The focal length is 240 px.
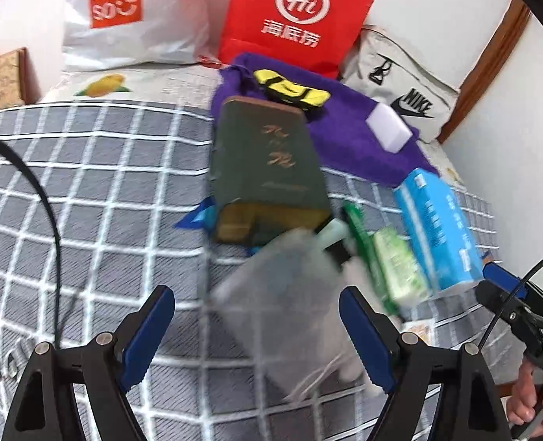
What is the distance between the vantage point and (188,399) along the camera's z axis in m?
0.11

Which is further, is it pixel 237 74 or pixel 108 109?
pixel 237 74

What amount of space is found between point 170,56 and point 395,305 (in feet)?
1.42

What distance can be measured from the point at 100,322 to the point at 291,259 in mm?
144

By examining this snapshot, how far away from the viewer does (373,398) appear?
0.511 feet

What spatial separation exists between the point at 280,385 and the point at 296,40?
1.541ft

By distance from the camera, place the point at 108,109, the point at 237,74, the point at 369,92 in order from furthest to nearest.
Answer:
the point at 369,92 > the point at 237,74 > the point at 108,109

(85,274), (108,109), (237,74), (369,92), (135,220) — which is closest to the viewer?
(85,274)

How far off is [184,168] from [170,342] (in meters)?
0.15

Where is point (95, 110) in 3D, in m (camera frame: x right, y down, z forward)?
(-0.189, -0.122, 0.191)

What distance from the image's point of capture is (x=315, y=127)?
0.32m

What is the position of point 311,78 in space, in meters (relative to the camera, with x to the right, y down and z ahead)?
(0.073, -0.251, 0.371)

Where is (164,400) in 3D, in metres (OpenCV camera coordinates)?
(-0.065, 0.113, 0.109)

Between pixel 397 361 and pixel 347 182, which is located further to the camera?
pixel 347 182

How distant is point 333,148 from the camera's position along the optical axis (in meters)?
0.26

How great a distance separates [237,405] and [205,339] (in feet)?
0.17

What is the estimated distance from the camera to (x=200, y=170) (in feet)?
0.69

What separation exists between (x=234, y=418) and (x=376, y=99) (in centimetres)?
53.2

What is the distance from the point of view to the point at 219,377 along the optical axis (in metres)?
0.13

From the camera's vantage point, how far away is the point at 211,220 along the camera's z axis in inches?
7.22

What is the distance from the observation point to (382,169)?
0.28 m

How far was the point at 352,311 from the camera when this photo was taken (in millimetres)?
96
